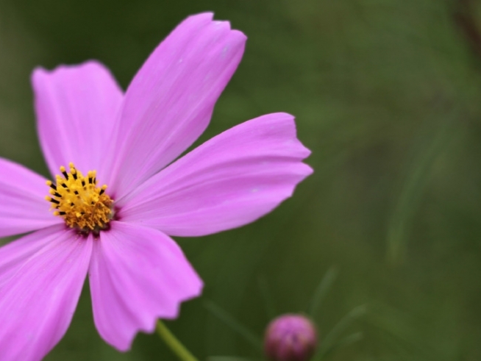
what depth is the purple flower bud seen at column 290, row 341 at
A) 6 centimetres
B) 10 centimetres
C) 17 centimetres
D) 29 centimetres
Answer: C
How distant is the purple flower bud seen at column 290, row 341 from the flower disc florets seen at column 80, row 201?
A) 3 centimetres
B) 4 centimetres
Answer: B
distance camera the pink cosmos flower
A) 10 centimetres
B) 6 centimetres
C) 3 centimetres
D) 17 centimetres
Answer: D
